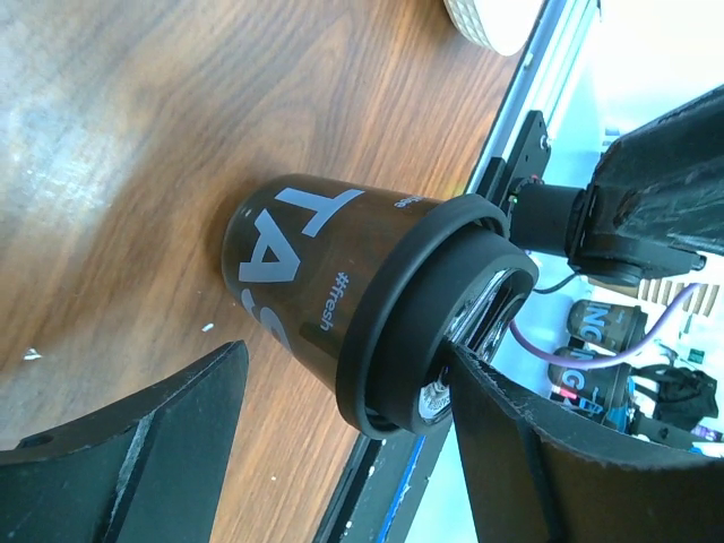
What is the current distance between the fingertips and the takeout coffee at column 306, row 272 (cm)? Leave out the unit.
2.9

